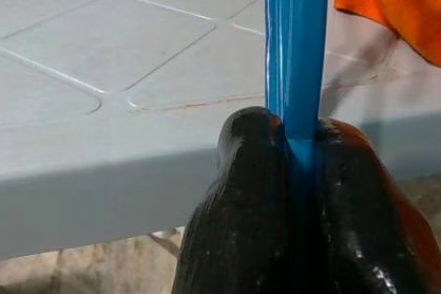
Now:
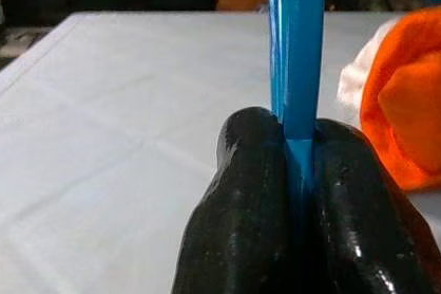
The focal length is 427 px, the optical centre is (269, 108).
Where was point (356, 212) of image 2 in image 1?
on the gripper
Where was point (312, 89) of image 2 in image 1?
on the gripper
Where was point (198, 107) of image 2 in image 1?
out of view
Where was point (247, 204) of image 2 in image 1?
on the gripper
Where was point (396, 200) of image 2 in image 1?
on the gripper
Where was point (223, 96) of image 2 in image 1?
out of view
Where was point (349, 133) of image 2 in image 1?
on the gripper
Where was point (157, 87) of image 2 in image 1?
out of view
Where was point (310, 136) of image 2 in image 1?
on the gripper
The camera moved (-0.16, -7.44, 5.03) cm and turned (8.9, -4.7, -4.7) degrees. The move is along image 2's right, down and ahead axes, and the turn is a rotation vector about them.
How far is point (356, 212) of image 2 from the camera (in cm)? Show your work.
Same point in image 1: it moves with the camera, so can't triangulate
Depth ≈ 6.3 cm
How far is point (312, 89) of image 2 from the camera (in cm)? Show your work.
Same point in image 1: it moves with the camera, so can't triangulate
Depth ≈ 7.8 cm
